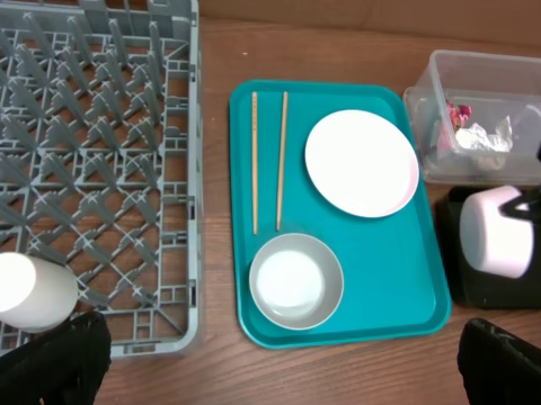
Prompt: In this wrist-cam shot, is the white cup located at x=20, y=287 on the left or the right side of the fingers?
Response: left

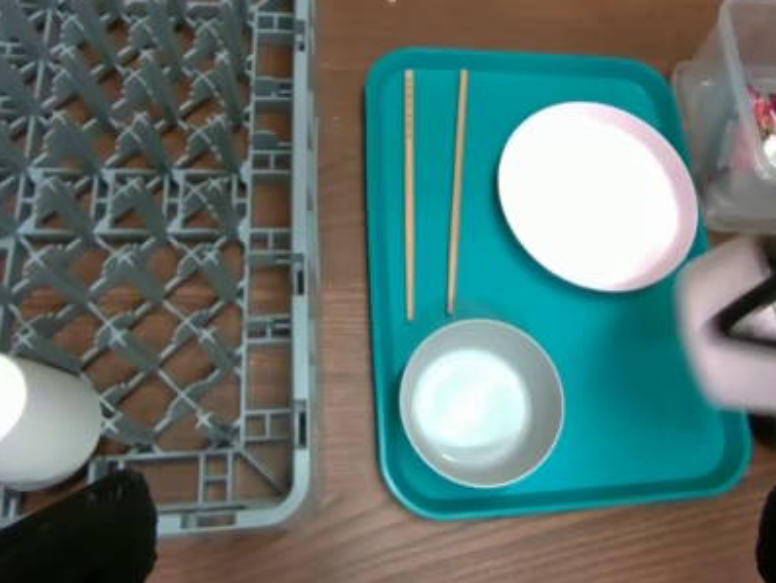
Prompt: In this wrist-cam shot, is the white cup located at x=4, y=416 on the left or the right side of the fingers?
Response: left

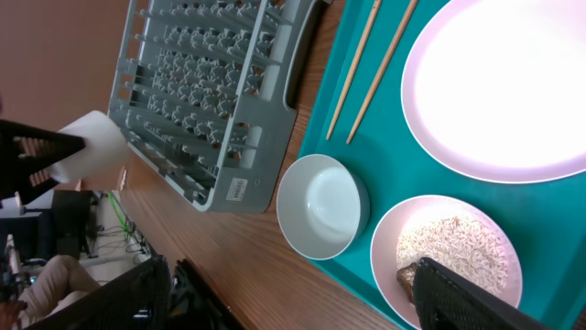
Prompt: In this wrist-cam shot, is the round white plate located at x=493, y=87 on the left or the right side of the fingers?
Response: right

